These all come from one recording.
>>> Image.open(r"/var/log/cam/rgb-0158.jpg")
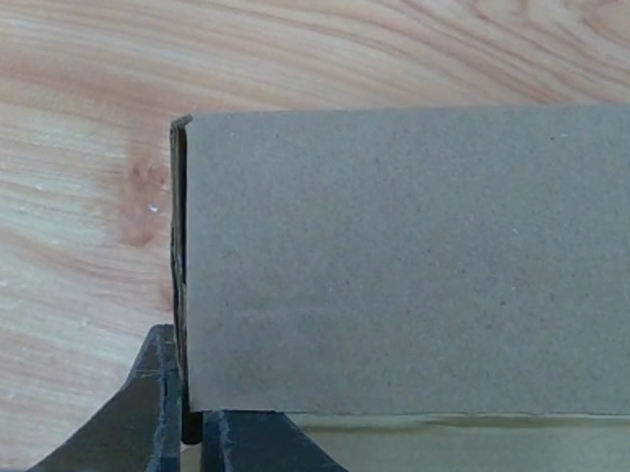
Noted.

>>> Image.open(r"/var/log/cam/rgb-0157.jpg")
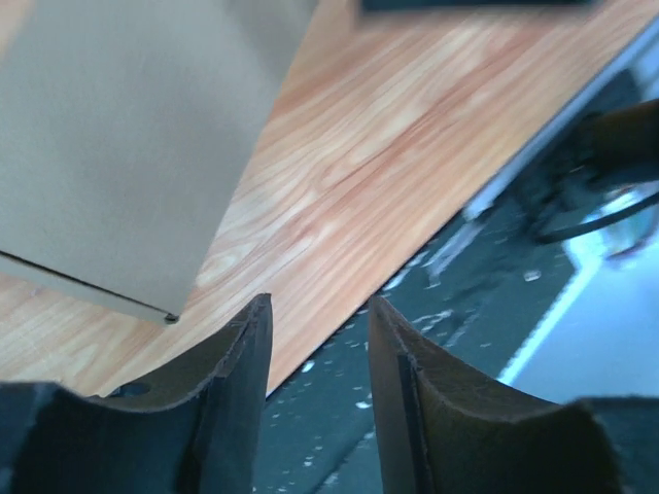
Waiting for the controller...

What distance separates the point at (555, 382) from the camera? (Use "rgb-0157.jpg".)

Approximately 361 mm.

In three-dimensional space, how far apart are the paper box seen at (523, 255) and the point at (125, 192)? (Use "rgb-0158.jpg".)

Close to 130 mm.

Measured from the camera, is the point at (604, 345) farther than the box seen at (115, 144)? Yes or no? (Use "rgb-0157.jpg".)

Yes.

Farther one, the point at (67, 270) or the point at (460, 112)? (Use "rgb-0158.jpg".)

It's the point at (67, 270).

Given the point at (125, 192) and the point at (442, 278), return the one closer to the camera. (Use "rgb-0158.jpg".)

Going with the point at (442, 278).

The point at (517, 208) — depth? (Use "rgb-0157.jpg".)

Estimated at 344 mm.

